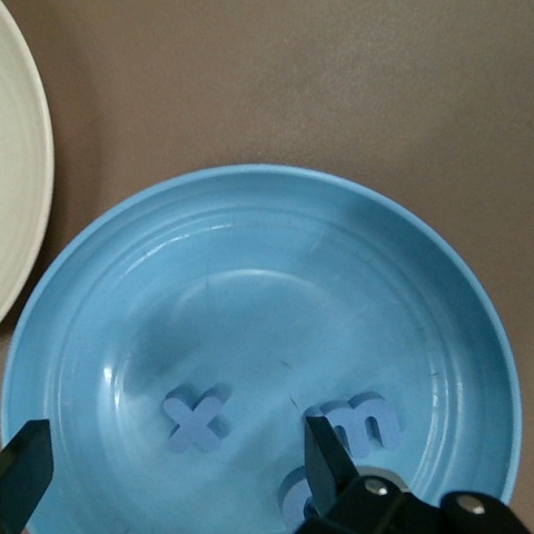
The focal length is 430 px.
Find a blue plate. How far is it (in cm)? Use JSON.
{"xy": [276, 289], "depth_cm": 18.2}
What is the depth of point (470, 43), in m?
0.177
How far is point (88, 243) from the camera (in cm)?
16.3
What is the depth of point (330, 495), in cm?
11.5
